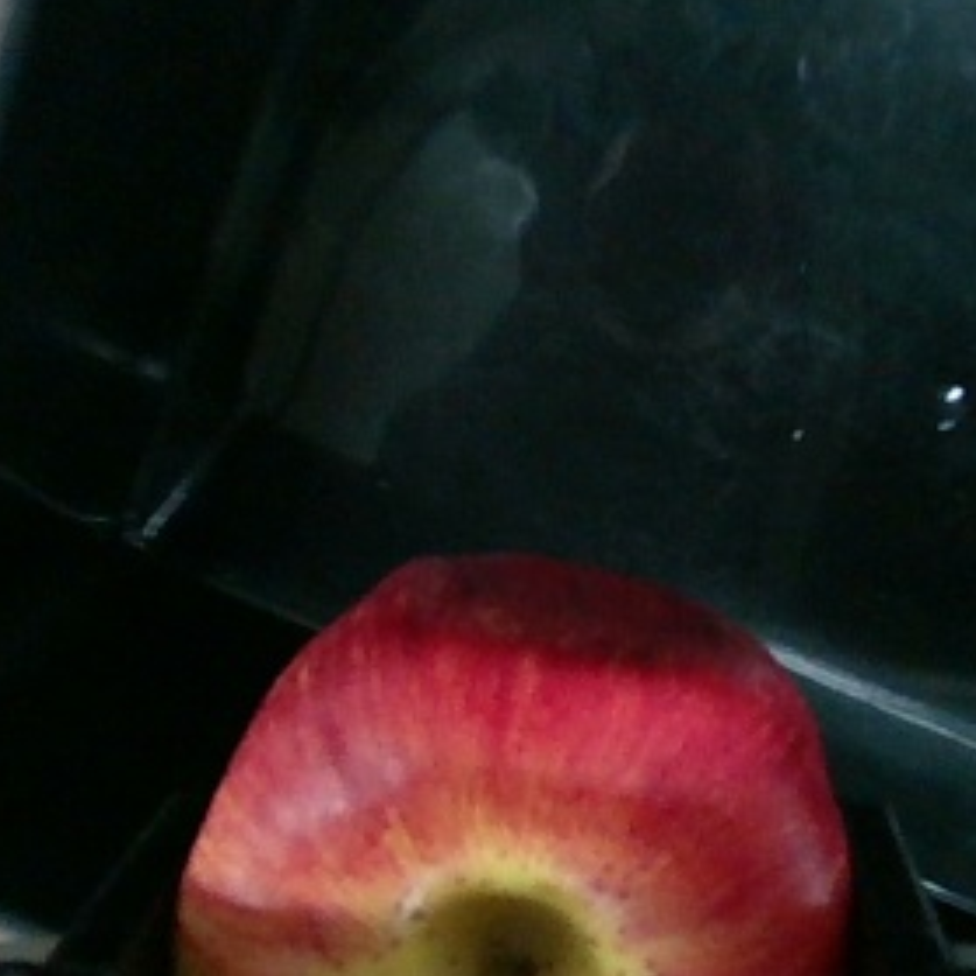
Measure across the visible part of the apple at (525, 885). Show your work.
Actual size ≈ 6.1 cm
Endpoints: (183, 885), (848, 885)
Size in pixels = 848 - 183 = 665 px
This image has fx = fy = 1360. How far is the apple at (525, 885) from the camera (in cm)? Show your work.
Depth = focal length × actual size / size in pixels = 1360 × 6.1 / 665 = 12.5 cm
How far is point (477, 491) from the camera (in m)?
0.294
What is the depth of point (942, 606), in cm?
29.2
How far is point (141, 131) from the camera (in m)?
0.222
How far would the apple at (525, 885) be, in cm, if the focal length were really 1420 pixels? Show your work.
Depth = focal length × actual size / size in pixels = 1420 × 6.1 / 665 = 13.0 cm
